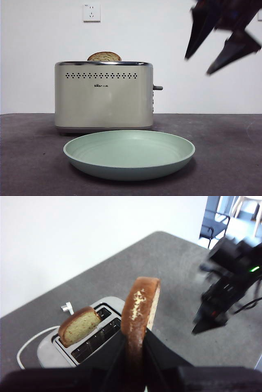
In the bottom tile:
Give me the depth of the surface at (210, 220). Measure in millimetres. 2086 millimetres
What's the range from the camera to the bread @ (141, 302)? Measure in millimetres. 107 millimetres
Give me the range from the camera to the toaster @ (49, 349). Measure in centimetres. 43.2 centimetres
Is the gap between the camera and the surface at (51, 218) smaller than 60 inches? yep
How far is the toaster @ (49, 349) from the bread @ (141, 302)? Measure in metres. 0.401 metres
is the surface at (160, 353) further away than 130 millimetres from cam nope
